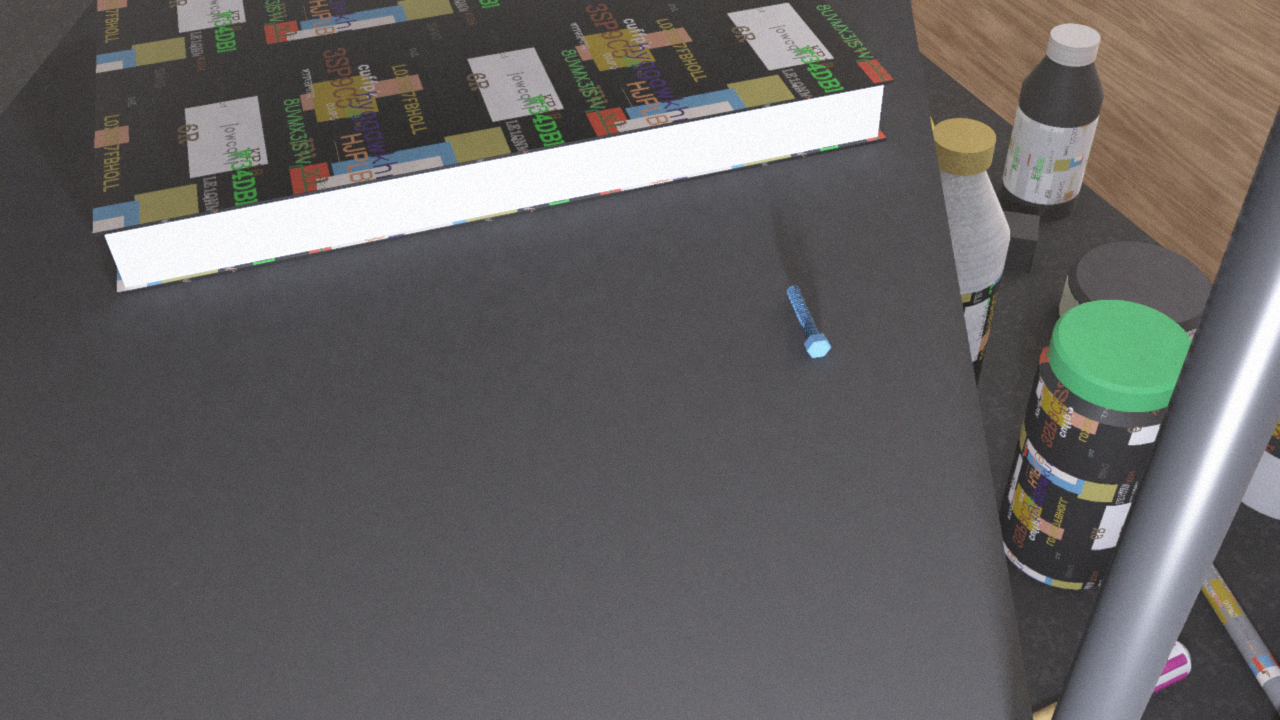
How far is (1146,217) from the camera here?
1.294 meters

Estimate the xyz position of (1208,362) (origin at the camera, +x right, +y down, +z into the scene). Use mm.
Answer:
(57, 0, 126)

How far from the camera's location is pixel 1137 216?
1306mm

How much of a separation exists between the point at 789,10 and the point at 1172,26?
0.973 metres

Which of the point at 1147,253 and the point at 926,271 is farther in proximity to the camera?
the point at 1147,253

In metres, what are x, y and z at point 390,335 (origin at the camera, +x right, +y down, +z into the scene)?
(-0.056, -0.006, 0.285)

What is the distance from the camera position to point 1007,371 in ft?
2.458

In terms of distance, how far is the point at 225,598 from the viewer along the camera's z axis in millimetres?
233

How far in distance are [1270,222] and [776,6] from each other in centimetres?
25.5

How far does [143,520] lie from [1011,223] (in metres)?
0.665

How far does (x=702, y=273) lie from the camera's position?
0.978ft

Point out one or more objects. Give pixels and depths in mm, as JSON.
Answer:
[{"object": "bolt", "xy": [812, 334], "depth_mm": 276}, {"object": "block", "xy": [1021, 241], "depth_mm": 799}]

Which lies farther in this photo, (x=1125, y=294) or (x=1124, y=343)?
(x=1125, y=294)

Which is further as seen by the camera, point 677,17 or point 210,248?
point 677,17

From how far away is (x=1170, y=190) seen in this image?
1251 mm

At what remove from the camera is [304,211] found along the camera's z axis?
0.299m

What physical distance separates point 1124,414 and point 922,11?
110.4 cm

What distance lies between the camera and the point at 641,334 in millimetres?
283
